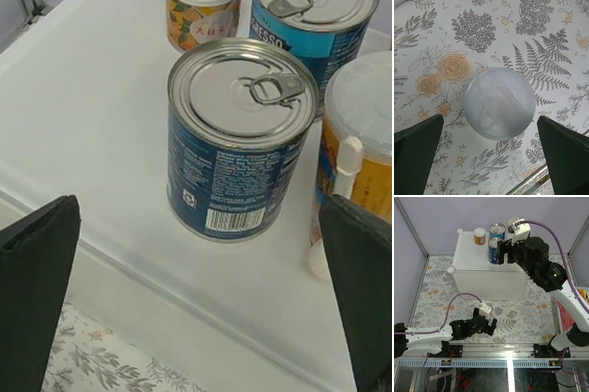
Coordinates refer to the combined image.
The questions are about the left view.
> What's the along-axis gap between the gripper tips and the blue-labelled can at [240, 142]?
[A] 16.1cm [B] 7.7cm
B
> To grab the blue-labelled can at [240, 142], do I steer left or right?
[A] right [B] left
A
